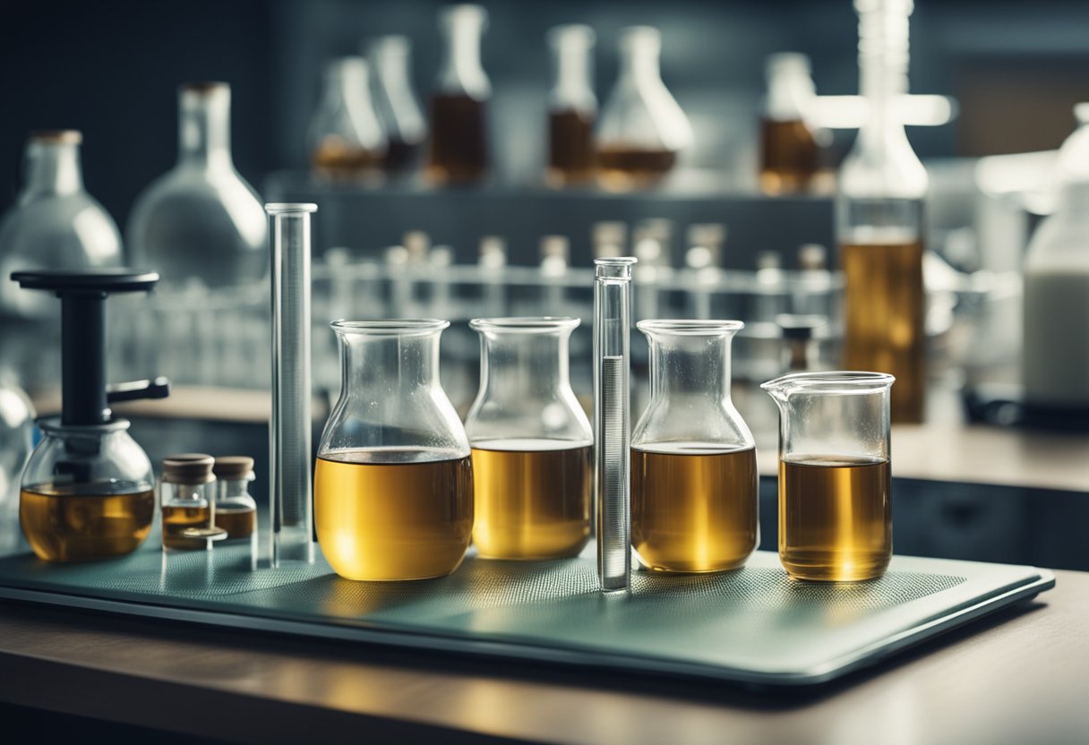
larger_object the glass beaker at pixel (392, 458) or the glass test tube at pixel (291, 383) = glass test tube
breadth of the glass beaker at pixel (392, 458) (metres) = 0.07
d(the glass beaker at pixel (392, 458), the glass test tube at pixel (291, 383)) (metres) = 0.09
